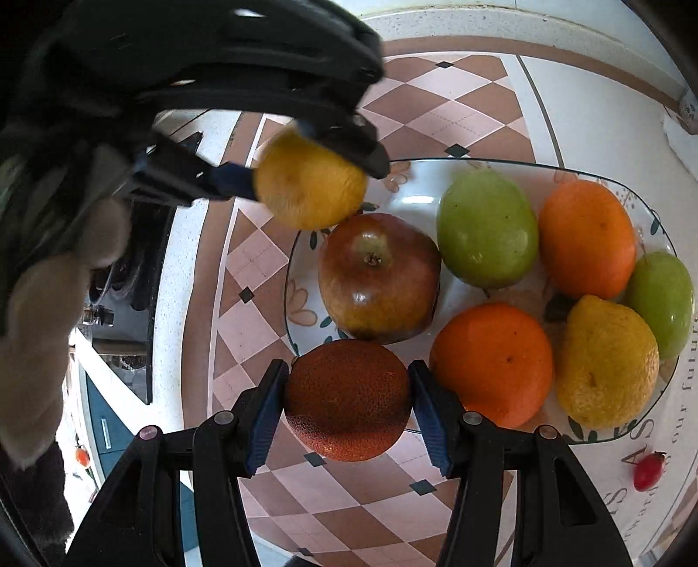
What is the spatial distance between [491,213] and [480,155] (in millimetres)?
95

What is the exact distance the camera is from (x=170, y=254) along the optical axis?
284mm

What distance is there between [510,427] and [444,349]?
0.161 feet

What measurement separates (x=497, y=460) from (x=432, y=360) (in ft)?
0.21

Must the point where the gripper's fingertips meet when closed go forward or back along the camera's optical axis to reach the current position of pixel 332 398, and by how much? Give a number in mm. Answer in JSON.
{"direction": "back", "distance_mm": 38}

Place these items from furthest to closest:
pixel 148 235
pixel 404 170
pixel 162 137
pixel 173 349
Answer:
pixel 148 235 → pixel 173 349 → pixel 404 170 → pixel 162 137

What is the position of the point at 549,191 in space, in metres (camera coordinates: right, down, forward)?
(0.121, -0.062, 0.117)

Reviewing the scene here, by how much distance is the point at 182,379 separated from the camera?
9.66 inches

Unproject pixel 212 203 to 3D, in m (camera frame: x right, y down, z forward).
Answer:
(-0.150, -0.104, 0.260)

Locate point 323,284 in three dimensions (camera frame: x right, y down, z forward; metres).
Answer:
(-0.011, -0.006, 0.123)

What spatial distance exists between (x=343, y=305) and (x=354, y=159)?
0.06 metres

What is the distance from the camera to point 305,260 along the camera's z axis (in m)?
0.17

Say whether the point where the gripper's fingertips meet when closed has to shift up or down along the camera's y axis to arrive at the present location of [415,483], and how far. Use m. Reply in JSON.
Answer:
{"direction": "down", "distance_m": 0.091}

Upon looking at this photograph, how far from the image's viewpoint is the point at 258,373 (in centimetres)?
20.6

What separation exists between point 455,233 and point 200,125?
428 millimetres

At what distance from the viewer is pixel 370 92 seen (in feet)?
0.66

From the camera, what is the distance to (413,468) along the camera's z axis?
5.88 inches

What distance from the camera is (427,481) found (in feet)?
0.47

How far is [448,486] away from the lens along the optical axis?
0.14 m

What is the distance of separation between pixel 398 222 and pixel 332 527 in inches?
9.19

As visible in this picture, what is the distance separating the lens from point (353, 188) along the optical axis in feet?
0.38

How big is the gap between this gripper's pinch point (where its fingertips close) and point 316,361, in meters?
0.03

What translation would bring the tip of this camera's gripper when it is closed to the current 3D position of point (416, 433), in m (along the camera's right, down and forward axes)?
(0.043, 0.052, 0.024)

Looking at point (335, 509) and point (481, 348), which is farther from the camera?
point (335, 509)

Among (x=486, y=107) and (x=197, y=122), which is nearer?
(x=486, y=107)

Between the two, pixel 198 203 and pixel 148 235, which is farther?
pixel 148 235

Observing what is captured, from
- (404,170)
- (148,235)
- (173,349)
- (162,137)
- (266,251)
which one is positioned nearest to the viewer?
(162,137)
